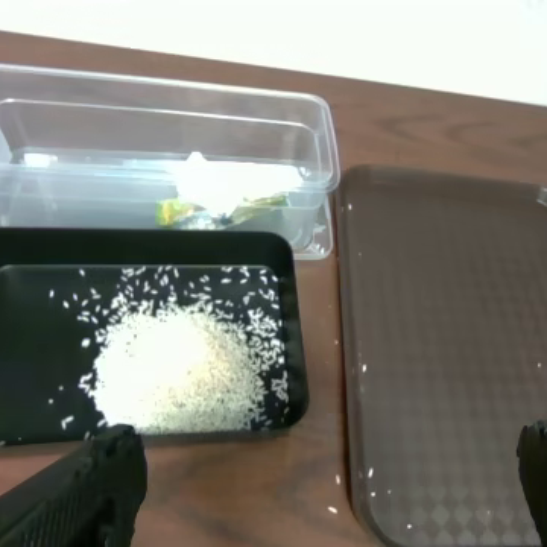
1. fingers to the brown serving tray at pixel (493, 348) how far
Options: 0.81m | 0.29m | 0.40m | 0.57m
0.40m
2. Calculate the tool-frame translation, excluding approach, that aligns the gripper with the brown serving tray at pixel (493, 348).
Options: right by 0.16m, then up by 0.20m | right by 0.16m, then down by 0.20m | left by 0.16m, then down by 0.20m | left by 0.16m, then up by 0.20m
right by 0.16m, then down by 0.20m
